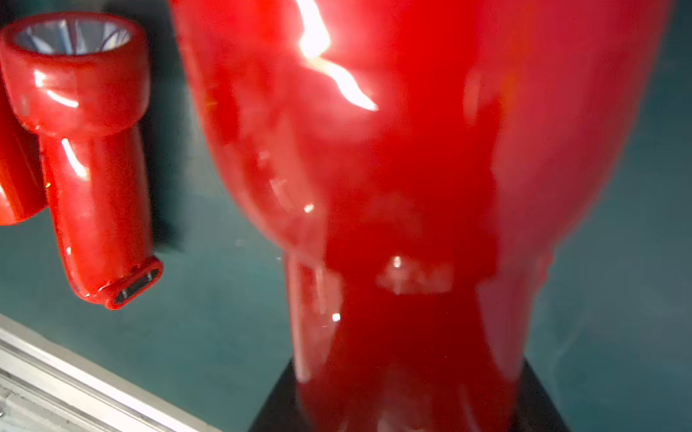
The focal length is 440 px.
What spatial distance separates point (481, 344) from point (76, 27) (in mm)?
177

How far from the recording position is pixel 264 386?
282 mm

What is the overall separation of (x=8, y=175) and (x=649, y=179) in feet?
0.86

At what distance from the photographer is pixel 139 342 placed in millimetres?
290

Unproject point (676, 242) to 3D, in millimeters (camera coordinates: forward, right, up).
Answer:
(170, 136, -10)

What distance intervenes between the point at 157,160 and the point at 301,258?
0.17 metres

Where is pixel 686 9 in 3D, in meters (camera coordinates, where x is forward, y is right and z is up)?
(0.126, 0.113, 0.063)

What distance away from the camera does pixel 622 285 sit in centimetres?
18.6

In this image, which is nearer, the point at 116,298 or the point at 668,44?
the point at 668,44

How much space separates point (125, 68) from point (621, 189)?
7.63 inches

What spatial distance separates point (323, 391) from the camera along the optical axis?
0.07m

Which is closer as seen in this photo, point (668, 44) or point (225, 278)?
point (668, 44)

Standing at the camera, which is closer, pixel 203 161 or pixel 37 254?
pixel 203 161

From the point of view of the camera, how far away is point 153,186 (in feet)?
0.73

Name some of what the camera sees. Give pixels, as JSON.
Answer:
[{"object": "glossy red flashlight", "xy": [415, 65]}]

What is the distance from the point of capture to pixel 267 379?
0.913ft

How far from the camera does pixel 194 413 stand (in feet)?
1.03

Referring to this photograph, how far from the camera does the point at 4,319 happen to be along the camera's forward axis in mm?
310
